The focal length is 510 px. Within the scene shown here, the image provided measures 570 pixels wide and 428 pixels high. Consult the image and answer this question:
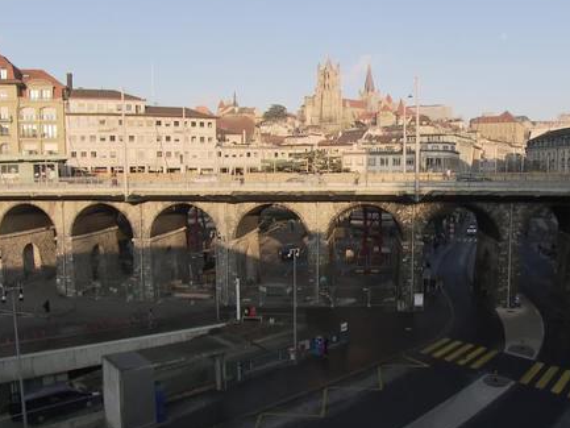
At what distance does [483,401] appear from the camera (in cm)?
2921

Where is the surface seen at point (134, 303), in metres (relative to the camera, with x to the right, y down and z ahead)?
(-14.93, 8.91, 50.34)

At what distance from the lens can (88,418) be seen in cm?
2776

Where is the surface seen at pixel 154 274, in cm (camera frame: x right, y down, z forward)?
(-1341, 624, 5207)

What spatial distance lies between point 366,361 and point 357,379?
305 centimetres

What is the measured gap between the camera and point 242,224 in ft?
165

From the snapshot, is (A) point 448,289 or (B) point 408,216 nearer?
(B) point 408,216

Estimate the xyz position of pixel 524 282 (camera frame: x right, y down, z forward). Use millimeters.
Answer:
(27354, 7829, 57660)

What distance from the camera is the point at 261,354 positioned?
34.8m

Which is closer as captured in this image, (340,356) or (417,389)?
(417,389)

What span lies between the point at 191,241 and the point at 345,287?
19.9 meters

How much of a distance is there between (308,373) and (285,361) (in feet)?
7.58

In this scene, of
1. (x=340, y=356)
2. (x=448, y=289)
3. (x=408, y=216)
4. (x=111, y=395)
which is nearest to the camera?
(x=111, y=395)

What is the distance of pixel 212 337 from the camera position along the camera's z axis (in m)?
33.0

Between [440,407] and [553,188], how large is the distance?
74.4ft

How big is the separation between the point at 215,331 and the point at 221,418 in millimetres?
11056

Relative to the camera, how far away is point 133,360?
26776mm

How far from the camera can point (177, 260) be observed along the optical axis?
58.6 metres

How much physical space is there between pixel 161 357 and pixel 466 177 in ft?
97.4

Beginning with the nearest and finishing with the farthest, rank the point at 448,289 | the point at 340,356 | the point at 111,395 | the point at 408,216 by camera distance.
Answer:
the point at 111,395
the point at 340,356
the point at 408,216
the point at 448,289

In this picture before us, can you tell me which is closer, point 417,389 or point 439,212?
point 417,389

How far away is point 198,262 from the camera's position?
62720mm

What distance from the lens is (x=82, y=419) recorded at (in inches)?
1087
